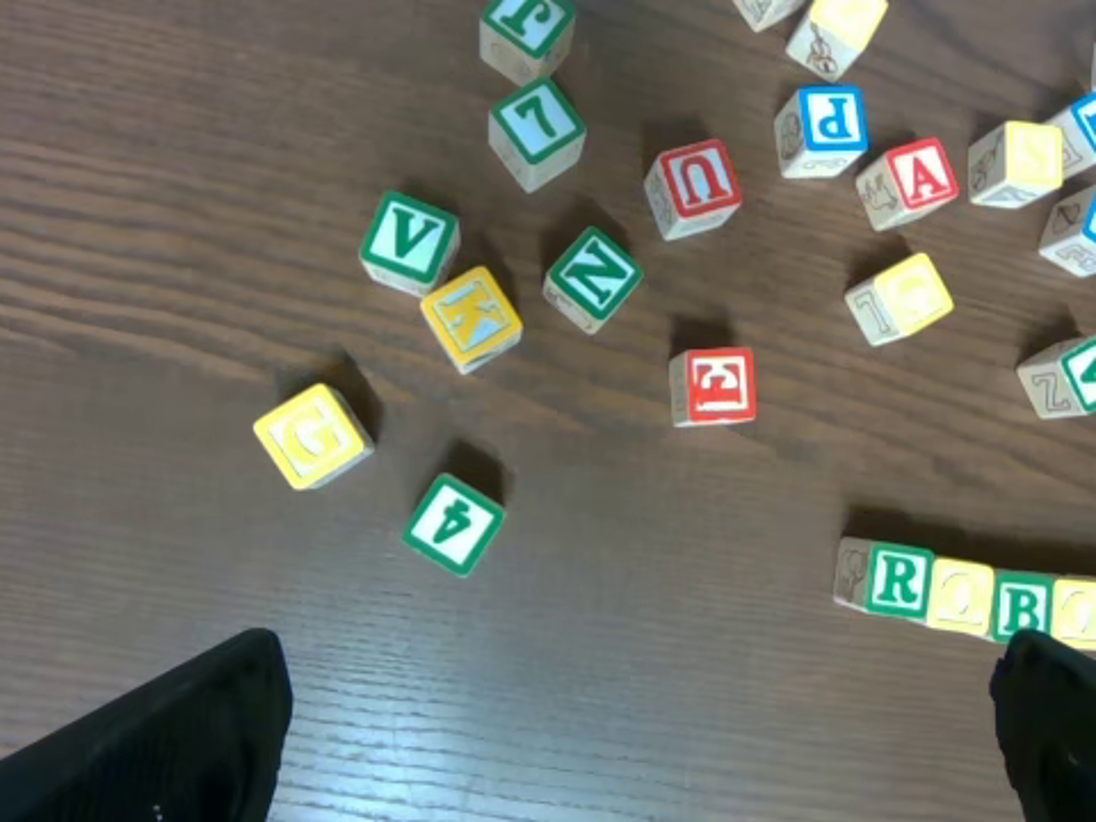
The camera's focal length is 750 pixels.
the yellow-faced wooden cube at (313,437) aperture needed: 3.3 cm
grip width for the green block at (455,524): 3.0 cm
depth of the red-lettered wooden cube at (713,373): 30.9 cm
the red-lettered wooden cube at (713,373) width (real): 3.4 cm
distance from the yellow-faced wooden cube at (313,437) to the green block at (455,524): 6.2 cm
